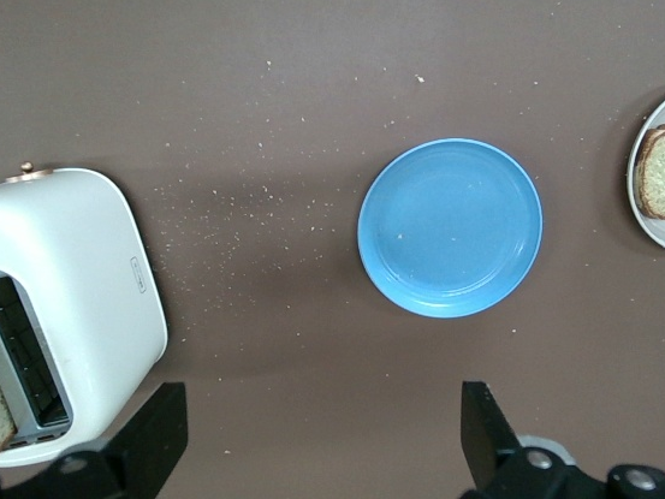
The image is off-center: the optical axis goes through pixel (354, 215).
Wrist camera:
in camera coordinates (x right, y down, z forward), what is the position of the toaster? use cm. (-22.0, 7.6, 35.3)
